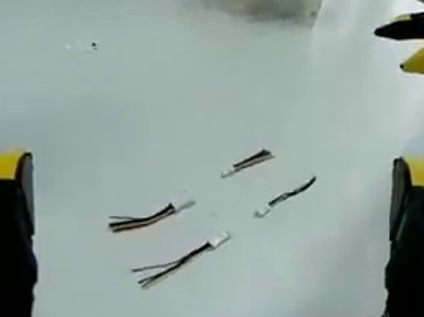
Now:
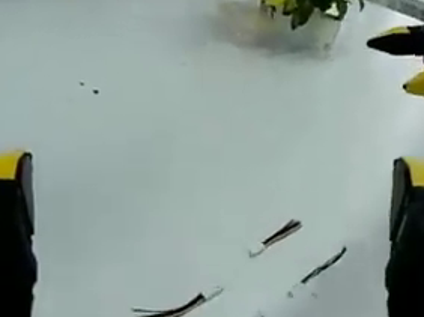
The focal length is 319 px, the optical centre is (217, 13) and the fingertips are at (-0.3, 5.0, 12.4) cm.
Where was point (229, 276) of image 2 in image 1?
[200, 192]
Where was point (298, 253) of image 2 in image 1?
[267, 178]
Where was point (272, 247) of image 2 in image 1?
[243, 171]
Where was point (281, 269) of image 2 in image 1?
[250, 191]
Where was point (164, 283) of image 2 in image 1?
[139, 193]
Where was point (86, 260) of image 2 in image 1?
[71, 176]
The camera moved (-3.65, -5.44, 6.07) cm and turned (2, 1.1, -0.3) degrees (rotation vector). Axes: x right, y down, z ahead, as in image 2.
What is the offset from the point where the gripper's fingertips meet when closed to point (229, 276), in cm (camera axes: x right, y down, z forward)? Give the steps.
In image 1: (200, 192)
Lens distortion: too large to triangulate
Estimated depth ~ 22.7 cm
Right of the camera ~ 1.1 cm
Down from the camera ~ 25.3 cm
From the fingertips = (right, down, depth) - fingertips = (1.1, 25.3, 22.7) - (-0.3, 5.0, 12.4) = (1.4, 20.3, 10.3) cm
Would closing now pinch that exact spot? no
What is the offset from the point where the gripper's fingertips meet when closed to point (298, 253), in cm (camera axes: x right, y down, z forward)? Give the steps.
In image 1: (267, 178)
Lens distortion: too large to triangulate
Estimated depth ~ 26.0 cm
Right of the camera ~ 8.6 cm
Down from the camera ~ 25.6 cm
From the fingertips = (right, down, depth) - fingertips = (8.6, 25.6, 26.0) - (-0.3, 5.0, 12.4) = (8.9, 20.6, 13.6) cm
Would closing now pinch that exact spot? no
